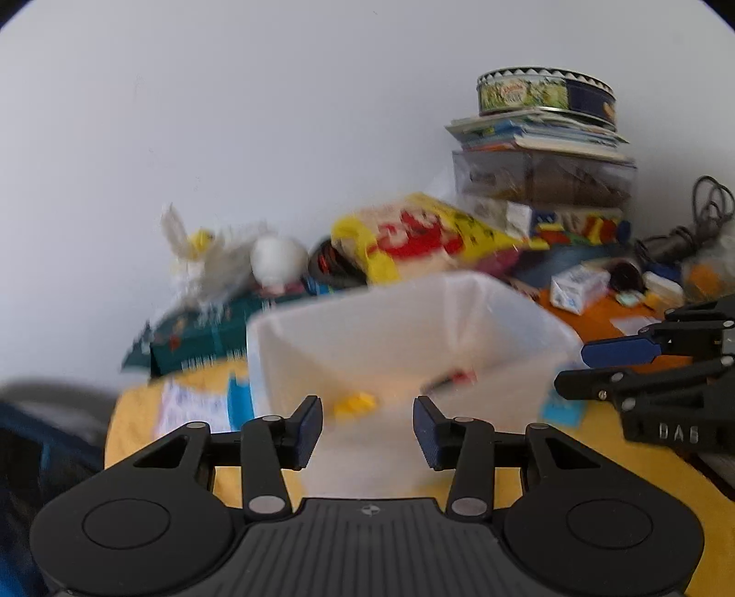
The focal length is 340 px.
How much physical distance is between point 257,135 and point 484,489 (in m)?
0.646

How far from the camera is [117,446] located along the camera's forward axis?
32.3 cm

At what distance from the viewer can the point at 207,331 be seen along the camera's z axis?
0.463m

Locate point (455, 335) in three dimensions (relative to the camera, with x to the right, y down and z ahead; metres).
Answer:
(0.113, 0.012, 0.425)

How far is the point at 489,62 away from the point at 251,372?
2.640 ft

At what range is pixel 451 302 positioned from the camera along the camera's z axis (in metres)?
0.402

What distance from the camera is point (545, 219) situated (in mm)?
523

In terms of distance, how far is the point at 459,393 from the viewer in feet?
0.725

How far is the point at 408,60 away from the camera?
1.762ft

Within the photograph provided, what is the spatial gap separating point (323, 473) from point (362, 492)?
53mm

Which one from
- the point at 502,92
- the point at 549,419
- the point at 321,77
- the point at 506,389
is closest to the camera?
the point at 506,389

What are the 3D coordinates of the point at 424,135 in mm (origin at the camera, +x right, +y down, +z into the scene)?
(119, -393, 622)

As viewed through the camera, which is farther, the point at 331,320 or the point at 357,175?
the point at 357,175

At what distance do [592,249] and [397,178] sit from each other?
0.402 metres

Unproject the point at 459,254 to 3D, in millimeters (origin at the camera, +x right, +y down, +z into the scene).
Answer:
(128, -100, 457)

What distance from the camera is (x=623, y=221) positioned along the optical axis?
19.31 inches

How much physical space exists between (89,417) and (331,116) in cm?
89.8

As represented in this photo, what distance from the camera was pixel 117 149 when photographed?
447 mm

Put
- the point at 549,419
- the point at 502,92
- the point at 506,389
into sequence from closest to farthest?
the point at 506,389
the point at 549,419
the point at 502,92

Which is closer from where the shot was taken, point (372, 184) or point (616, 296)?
point (616, 296)

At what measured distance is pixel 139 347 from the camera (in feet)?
1.620

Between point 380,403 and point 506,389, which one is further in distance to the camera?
point 380,403

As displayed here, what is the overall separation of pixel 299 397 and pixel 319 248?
12.42 inches
